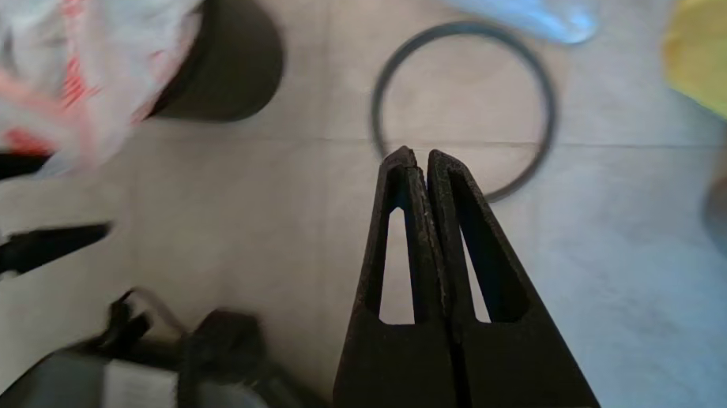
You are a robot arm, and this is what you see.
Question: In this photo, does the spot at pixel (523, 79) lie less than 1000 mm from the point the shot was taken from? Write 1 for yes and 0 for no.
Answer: 1

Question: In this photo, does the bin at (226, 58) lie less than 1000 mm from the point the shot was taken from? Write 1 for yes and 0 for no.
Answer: 1

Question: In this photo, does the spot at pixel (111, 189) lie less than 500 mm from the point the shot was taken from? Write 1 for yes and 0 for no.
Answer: 0

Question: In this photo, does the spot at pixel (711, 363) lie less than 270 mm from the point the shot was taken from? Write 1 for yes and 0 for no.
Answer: 0

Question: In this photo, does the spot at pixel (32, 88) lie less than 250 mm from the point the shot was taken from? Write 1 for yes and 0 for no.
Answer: 0

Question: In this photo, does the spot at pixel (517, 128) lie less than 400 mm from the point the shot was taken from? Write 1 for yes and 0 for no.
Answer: 0

